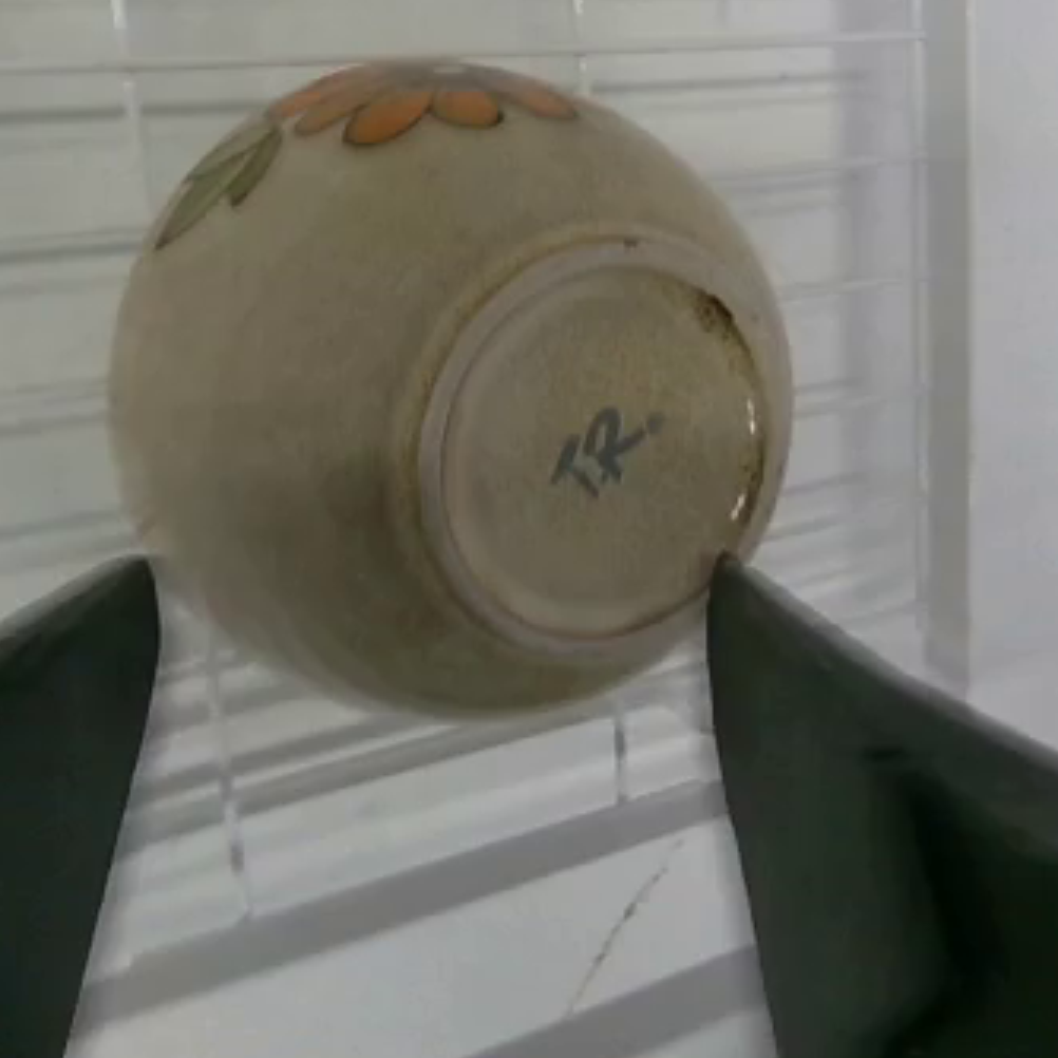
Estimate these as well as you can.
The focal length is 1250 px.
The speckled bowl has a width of 0.105 m.
